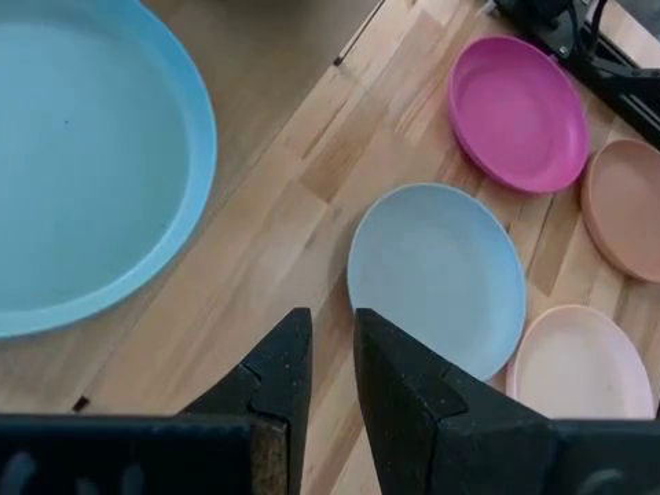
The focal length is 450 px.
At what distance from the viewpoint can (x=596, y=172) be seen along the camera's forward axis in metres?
0.586

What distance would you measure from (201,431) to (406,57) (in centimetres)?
54.4

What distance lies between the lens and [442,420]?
60 mm

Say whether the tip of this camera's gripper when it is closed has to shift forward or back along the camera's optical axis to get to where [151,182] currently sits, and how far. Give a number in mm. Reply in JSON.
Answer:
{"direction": "forward", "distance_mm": 116}

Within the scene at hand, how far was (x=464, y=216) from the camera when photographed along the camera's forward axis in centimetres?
47.4

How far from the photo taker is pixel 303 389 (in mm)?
71

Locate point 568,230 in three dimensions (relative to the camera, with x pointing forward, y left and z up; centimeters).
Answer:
(54.9, -28.2, 2.0)

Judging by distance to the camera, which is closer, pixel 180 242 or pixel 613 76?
pixel 180 242

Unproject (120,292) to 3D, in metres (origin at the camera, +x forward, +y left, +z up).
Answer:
(0.200, 0.098, -0.021)

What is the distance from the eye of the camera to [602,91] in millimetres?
630

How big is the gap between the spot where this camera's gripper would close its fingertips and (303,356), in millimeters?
32

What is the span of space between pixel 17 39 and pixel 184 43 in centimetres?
8.5

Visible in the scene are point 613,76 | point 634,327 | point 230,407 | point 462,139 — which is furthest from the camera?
point 613,76

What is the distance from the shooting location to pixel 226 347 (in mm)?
365

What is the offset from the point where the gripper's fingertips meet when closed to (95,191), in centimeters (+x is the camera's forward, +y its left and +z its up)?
(10.4, 11.9, 4.8)

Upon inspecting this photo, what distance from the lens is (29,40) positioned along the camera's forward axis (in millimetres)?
217

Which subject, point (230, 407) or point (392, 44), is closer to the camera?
point (230, 407)

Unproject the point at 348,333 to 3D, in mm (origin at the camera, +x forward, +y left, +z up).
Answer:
(410, -16, -79)

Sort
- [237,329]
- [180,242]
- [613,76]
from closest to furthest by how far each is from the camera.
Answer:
[180,242]
[237,329]
[613,76]

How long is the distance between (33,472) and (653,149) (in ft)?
2.497

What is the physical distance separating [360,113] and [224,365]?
0.289m

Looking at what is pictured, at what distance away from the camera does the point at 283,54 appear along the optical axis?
0.907 feet

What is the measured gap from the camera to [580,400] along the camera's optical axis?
1.620ft

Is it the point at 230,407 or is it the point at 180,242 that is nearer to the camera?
the point at 230,407

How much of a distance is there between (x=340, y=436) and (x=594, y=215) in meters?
0.399

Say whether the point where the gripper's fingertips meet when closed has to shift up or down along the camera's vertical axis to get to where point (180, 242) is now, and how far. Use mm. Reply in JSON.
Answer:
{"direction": "up", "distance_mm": 22}

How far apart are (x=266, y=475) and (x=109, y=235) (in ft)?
0.664
